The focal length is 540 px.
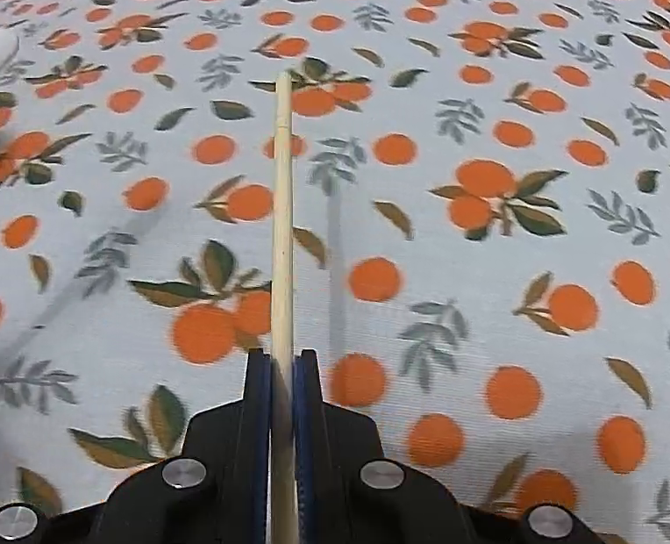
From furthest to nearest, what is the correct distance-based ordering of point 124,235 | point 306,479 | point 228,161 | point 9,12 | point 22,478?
point 9,12 → point 228,161 → point 124,235 → point 22,478 → point 306,479

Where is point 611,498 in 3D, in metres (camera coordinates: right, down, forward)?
(0.094, 0.077, 0.154)

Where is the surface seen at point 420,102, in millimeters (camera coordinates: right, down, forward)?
(46, -88, 271)

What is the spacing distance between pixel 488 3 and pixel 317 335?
0.28m

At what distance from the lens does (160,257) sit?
0.721ft

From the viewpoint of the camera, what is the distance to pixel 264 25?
0.33 meters

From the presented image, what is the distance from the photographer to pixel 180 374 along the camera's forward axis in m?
0.19

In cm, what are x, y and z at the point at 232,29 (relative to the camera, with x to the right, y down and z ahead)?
(-6.5, -16.0, 32.7)

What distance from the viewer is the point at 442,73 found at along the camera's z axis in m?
0.29

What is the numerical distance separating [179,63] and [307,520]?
0.30 metres

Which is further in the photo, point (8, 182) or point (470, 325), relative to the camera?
point (8, 182)

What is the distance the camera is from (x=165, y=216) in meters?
0.23

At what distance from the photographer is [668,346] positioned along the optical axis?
184 mm

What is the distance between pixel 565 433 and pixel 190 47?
0.987 feet

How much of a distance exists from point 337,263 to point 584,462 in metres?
0.12

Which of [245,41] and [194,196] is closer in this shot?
[194,196]

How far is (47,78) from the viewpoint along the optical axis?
313 millimetres

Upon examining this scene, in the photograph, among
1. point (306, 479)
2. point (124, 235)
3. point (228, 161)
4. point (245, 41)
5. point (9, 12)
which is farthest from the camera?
point (9, 12)

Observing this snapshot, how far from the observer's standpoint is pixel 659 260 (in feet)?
0.68

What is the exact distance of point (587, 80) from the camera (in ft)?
0.92

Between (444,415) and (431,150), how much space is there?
0.13m

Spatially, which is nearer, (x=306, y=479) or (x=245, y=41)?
(x=306, y=479)

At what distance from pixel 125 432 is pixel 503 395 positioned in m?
0.13
